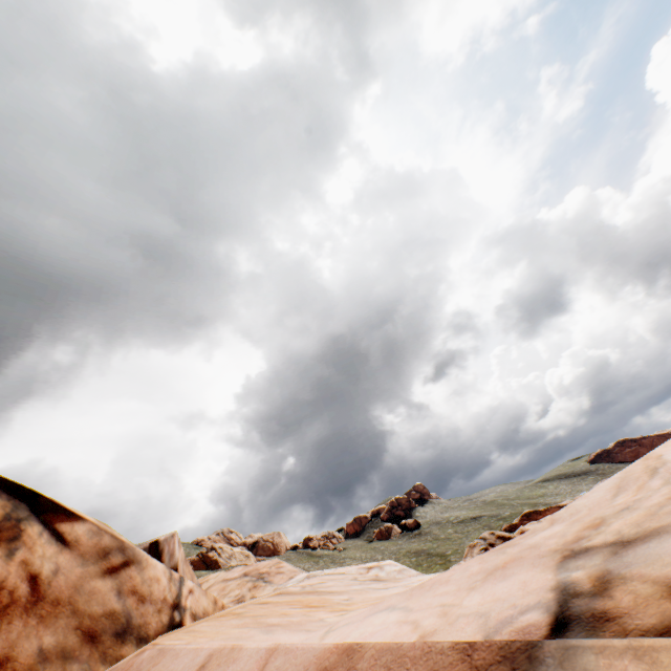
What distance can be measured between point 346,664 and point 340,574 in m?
9.03

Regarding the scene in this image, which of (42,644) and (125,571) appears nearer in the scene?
(42,644)

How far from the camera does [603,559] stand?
2471mm

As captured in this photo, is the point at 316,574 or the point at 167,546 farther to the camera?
the point at 316,574

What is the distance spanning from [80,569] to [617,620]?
7.42 meters

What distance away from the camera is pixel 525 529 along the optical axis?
199 ft

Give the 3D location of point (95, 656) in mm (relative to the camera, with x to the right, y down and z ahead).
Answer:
(-3598, 4826, 5039)

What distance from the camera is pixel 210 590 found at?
21.5 meters

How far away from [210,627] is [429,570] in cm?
7148

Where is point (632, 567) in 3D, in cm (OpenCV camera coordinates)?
(192, 150, 217)

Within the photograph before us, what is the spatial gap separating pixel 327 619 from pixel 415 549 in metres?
83.6

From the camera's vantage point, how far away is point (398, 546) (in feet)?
260

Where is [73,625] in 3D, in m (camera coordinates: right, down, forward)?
(-3.96, 4.39, 5.08)

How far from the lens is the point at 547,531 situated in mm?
3725

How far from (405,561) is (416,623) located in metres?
80.7

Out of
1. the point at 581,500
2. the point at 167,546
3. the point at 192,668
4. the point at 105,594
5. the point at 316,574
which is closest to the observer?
the point at 192,668

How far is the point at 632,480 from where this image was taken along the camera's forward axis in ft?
11.9

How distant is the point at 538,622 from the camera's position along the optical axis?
6.57ft

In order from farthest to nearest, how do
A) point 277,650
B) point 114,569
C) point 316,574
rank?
point 316,574
point 114,569
point 277,650

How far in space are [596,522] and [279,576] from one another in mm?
24048

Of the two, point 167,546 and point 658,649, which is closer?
point 658,649

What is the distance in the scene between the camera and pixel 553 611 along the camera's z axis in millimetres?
2049

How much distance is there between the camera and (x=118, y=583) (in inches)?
238
